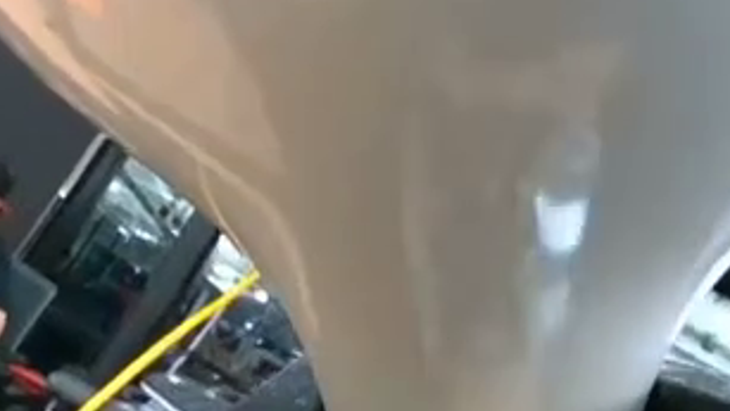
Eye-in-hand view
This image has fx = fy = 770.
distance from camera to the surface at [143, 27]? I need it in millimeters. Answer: The depth is 65 mm.
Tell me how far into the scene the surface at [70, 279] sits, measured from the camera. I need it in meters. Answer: It's roughly 2.928 m from the lens.
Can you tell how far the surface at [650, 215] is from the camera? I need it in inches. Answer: 2.6 in from the camera.
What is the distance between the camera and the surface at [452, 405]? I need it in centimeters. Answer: Its depth is about 7.5 cm.
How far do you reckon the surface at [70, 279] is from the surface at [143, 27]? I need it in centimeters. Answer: Straight line: 308.2 cm.
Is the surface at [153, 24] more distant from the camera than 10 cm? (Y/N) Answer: N
